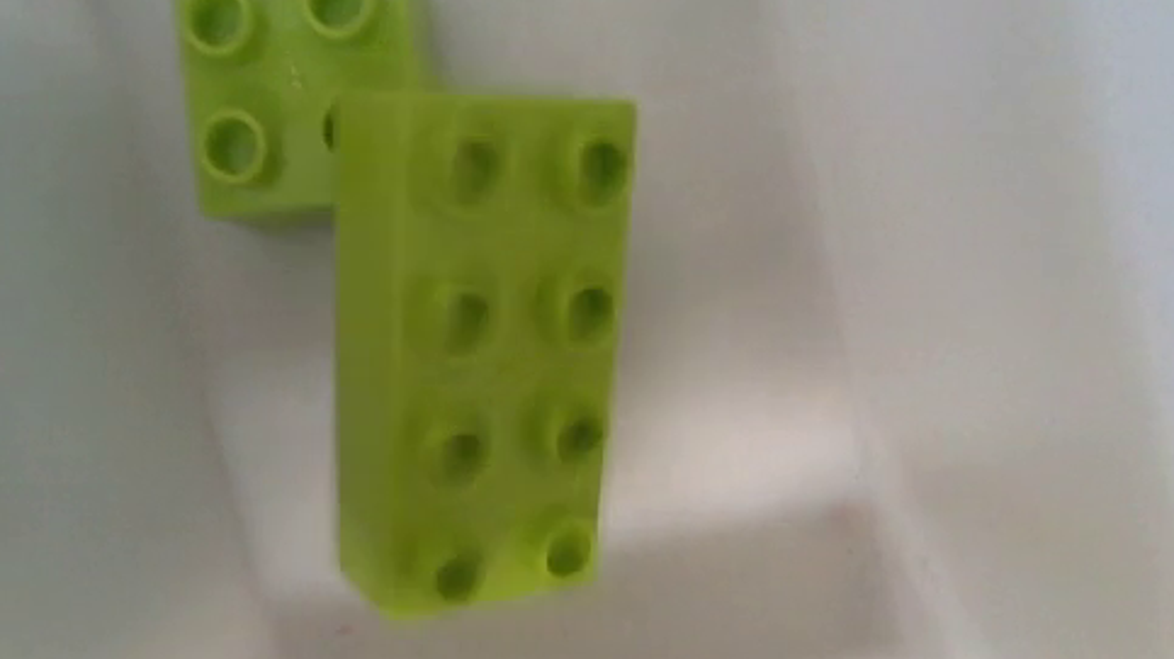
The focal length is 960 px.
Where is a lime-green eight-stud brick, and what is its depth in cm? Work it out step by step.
Location: (482, 220)
Edges: (484, 96), (484, 599)
Apparent size = 599 - 96 = 503 px
Real size ≈ 5.7 cm
Distance = focal length × real size / apparent size = 960 × 5.7 / 503 = 10.9 cm
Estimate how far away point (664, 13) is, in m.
0.14
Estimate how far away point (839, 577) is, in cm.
15.0
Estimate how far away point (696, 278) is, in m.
0.14
